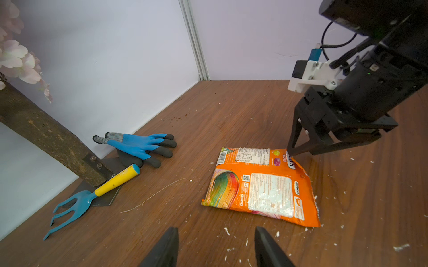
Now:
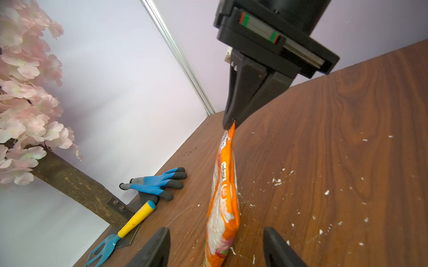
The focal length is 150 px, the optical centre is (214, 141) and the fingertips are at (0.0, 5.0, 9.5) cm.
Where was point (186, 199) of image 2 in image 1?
[177, 170]
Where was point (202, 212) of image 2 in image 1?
[196, 189]
